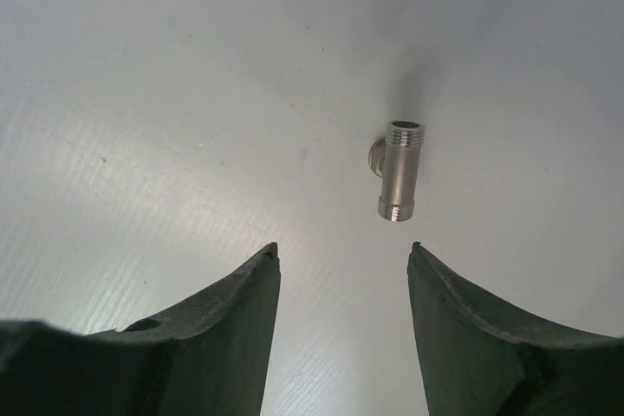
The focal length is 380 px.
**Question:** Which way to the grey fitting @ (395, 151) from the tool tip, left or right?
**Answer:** Right, judging by the image.

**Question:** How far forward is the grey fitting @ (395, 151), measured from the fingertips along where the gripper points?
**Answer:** About 63 millimetres along the axis.

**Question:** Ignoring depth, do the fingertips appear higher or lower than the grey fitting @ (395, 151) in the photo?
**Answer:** In the photo, the fingertips appear lower than the grey fitting @ (395, 151).

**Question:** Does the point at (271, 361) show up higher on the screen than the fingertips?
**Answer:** No.

